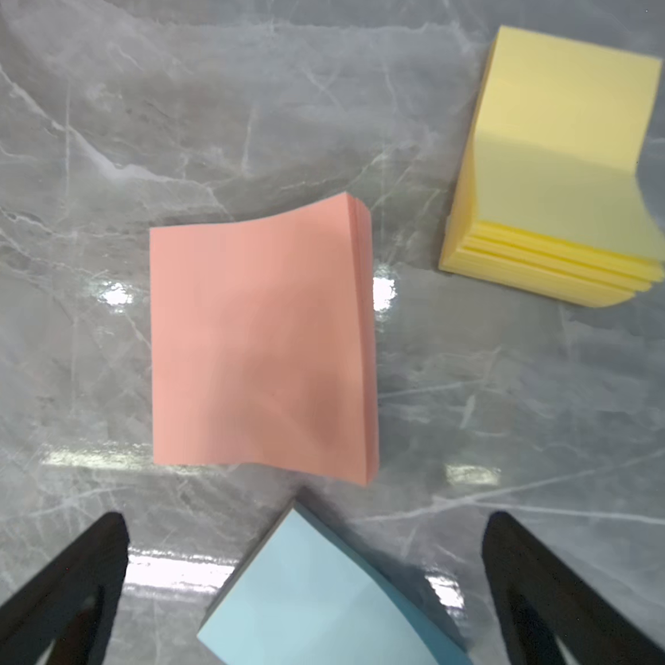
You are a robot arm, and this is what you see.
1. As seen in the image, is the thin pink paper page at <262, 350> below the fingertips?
no
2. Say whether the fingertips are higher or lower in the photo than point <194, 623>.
higher
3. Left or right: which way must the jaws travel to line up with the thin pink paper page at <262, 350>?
left
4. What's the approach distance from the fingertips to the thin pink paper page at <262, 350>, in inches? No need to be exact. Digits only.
2
